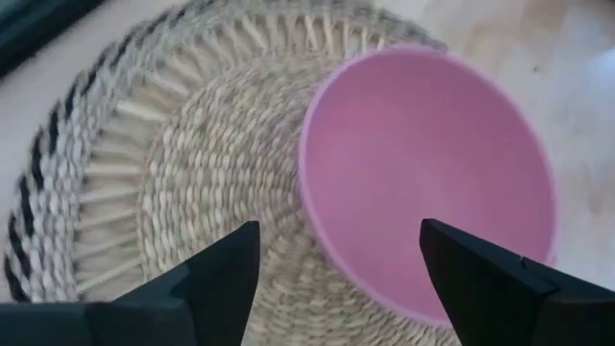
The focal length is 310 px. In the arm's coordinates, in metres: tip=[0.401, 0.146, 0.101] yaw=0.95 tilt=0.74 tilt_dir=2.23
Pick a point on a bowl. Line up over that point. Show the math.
Bowl: pixel (421, 150)
Spot straight below the gripper: (287, 257)
Gap right in the picture ≈ 0.087 m
Gap up in the picture ≈ 0.072 m
Picture right, in the arm's axes = (cos(yaw), sin(yaw)) = (cos(0.95), sin(0.95)) = (0.582, 0.813)
Picture up, in the arm's axes = (-sin(yaw), cos(yaw)) = (-0.813, 0.582)
Move = gap right × picture right + gap up × picture up = 0.087 × (0.582, 0.813) + 0.072 × (-0.813, 0.582) = (-0.008, 0.113) m
Goal = tip + move = (0.401, 0.146) + (-0.008, 0.113) = (0.393, 0.259) m
Length of the move = √((-0.008)² + 0.113²) = 0.113 m
Lined up already (within 0.02 m)? 0.113 ≥ 0.02, so no
